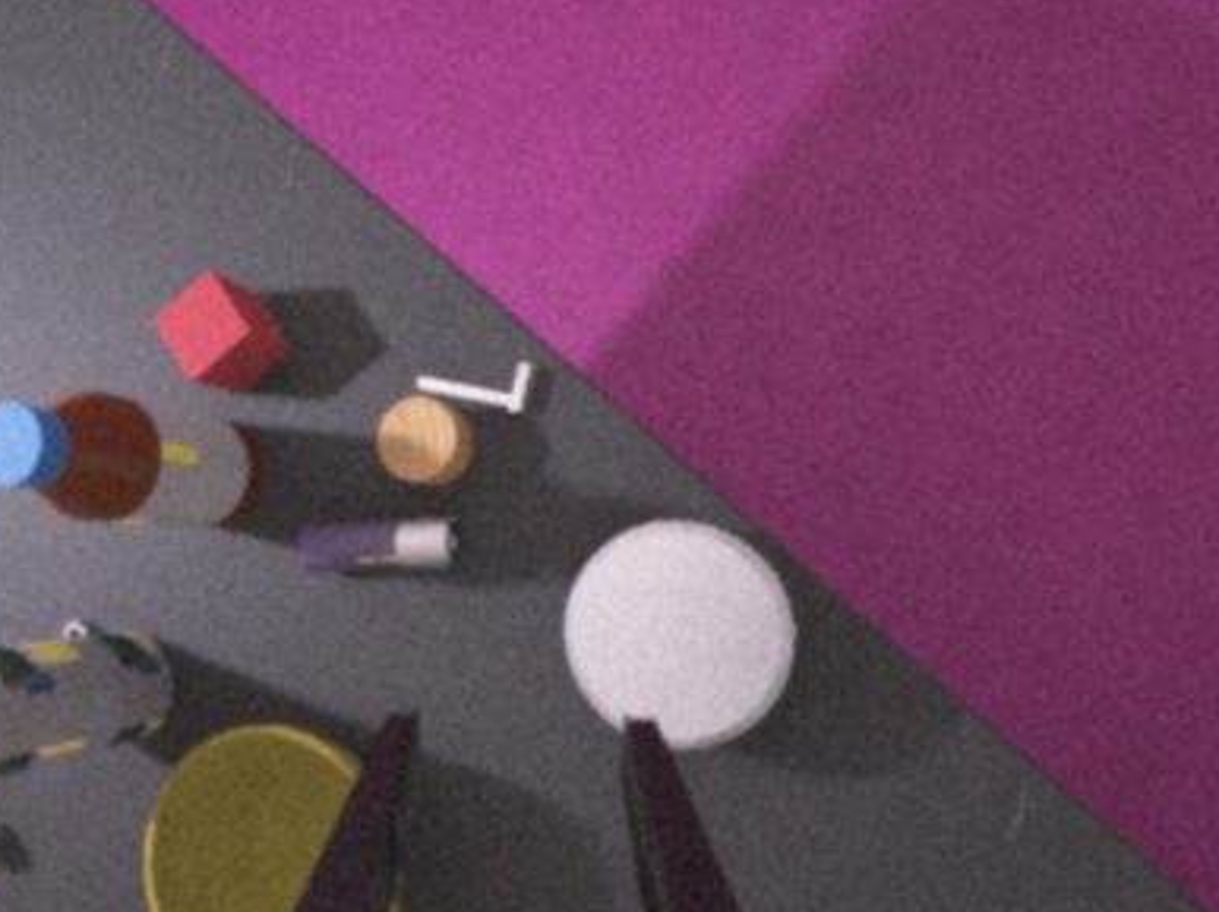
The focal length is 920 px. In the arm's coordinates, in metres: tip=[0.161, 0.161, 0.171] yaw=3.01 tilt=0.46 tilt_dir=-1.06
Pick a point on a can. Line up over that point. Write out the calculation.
Can: at (680, 632)
Where the gripper would land: (691, 630)
Error right in the image ≈ -0.004 m
Error up in the image ≈ -0.001 m
Image right, in the arm's axes = (cos(yaw), sin(yaw)) = (cos(3.01), sin(3.01)) = (-0.991, 0.131)
Image up, in the arm's axes = (-sin(yaw), cos(yaw)) = (-0.131, -0.991)
Move = error right × image right + error up × image up = -0.004 × (-0.991, 0.131) + (-0.001) × (-0.131, -0.991) = (0.004, 0.000) m
Target = tip + move = (0.161, 0.161) + (0.004, 0.000) = (0.165, 0.161) m
Length of the move = √(0.004² + 0.000²) = 0.004 m
Lined up before the move (within 0.02 m)? 0.004 < 0.02, so yes
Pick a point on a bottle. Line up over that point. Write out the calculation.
Bottle: at (124, 462)
Where the gripper would land: (691, 630)
Error right in the image ≈ -0.209 m
Error up in the image ≈ 0.059 m
Image right, in the arm's axes = (cos(yaw), sin(yaw)) = (cos(3.01), sin(3.01)) = (-0.991, 0.131)
Image up, in the arm's axes = (-sin(yaw), cos(yaw)) = (-0.131, -0.991)
Move = error right × image right + error up × image up = -0.209 × (-0.991, 0.131) + 0.059 × (-0.131, -0.991) = (0.199, -0.086) m
Target = tip + move = (0.161, 0.161) + (0.199, -0.086) = (0.360, 0.075) m
Length of the move = √(0.199² + (-0.086)²) = 0.217 m
Lined up before the move (within 0.02 m)? 0.217 ≥ 0.02, so no
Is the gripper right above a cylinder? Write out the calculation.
Cylinder: at (424, 440)
Where the gripper would land: (691, 630)
Error right in the image ≈ -0.114 m
Error up in the image ≈ 0.075 m
Image right, in the arm's axes = (cos(yaw), sin(yaw)) = (cos(3.01), sin(3.01)) = (-0.991, 0.131)
Image up, in the arm's axes = (-sin(yaw), cos(yaw)) = (-0.131, -0.991)
Move = error right × image right + error up × image up = -0.114 × (-0.991, 0.131) + 0.075 × (-0.131, -0.991) = (0.103, -0.089) m
Target = tip + move = (0.161, 0.161) + (0.103, -0.089) = (0.264, 0.072) m
Length of the move = √(0.103² + (-0.089)²) = 0.136 m
Lined up (within 0.02 m)? 0.136 ≥ 0.02, so no
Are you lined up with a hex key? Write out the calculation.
Hex key: at (481, 392)
Where the gripper would land: (691, 630)
Error right in the image ≈ -0.095 m
Error up in the image ≈ 0.097 m
Image right, in the arm's axes = (cos(yaw), sin(yaw)) = (cos(3.01), sin(3.01)) = (-0.991, 0.131)
Image up, in the arm's axes = (-sin(yaw), cos(yaw)) = (-0.131, -0.991)
Move = error right × image right + error up × image up = -0.095 × (-0.991, 0.131) + 0.097 × (-0.131, -0.991) = (0.081, -0.109) m
Target = tip + move = (0.161, 0.161) + (0.081, -0.109) = (0.242, 0.052) m
Length of the move = √(0.081² + (-0.109)²) = 0.136 m
Lined up (within 0.02 m)? 0.136 ≥ 0.02, so no
